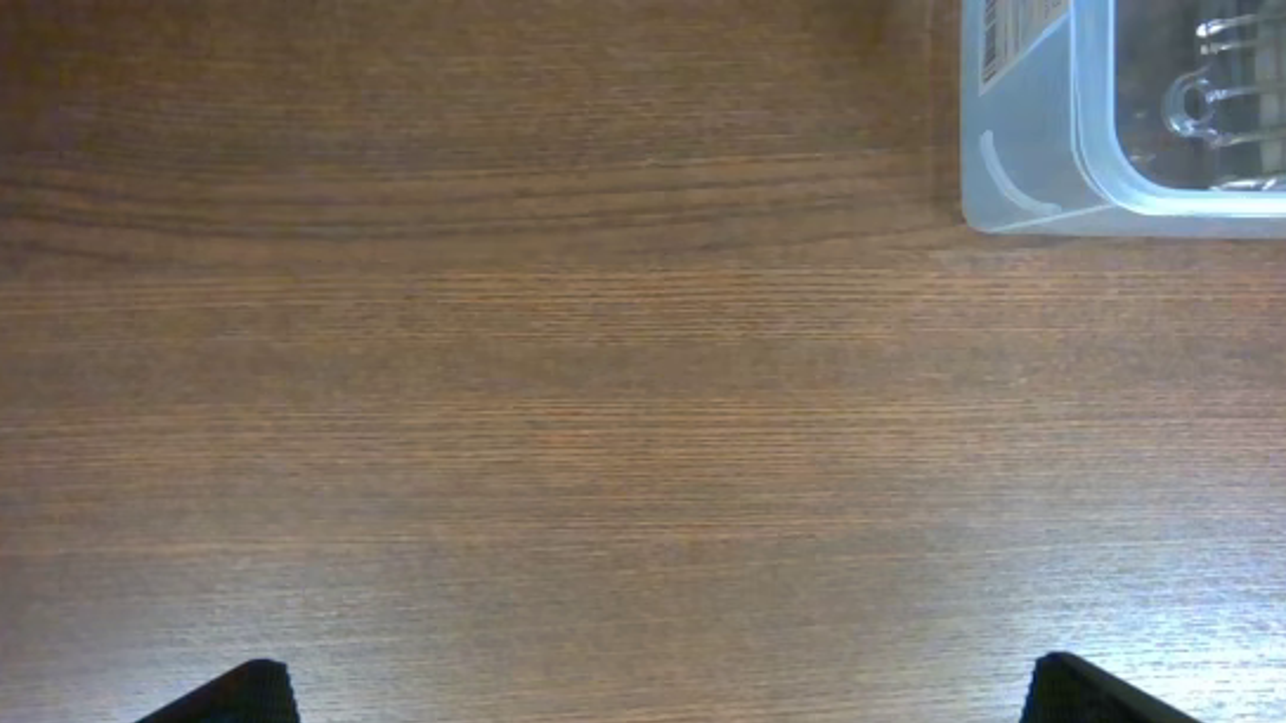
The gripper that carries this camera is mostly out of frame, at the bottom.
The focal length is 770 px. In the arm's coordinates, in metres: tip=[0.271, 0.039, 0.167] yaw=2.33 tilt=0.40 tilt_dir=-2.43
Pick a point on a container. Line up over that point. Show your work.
Container: pixel (1176, 116)
Going straight down, the gripper lands at: (654, 495)
Error right in the image ≈ 0.184 m
Error up in the image ≈ 0.136 m
Image right, in the arm's axes = (cos(yaw), sin(yaw)) = (cos(2.33), sin(2.33)) = (-0.688, 0.725)
Image up, in the arm's axes = (-sin(yaw), cos(yaw)) = (-0.725, -0.688)
Move = error right · image right + error up · image up = 0.184 · (-0.688, 0.725) + 0.136 · (-0.725, -0.688) = (-0.225, 0.040) m
Goal = tip + move = (0.271, 0.039) + (-0.225, 0.040) = (0.046, 0.079) m
Distance to move = √((-0.225)² + 0.040²) = 0.229 m
Already lined up (within 0.02 m)? 0.229 ≥ 0.02, so no
